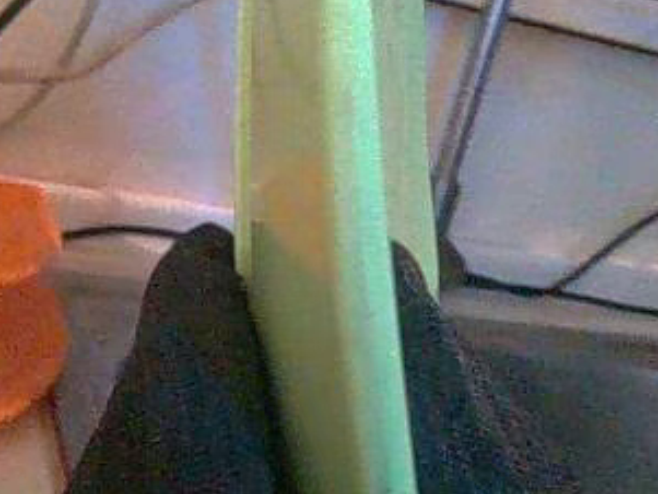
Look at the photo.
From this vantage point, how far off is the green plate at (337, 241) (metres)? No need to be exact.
From where the picture was taken, the green plate at (337, 241) is about 0.06 m away.

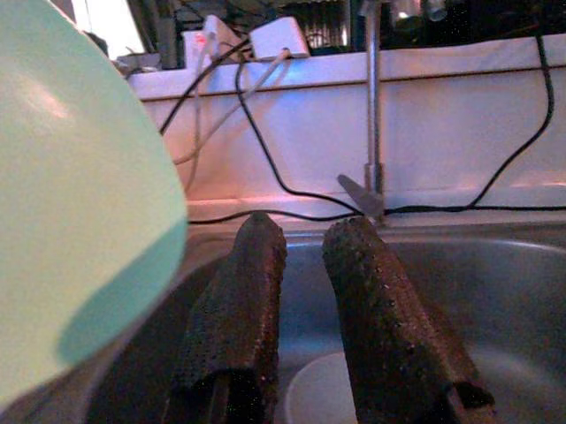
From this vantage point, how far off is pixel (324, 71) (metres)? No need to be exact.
From where the picture was taken, pixel (324, 71) is about 0.48 m away.

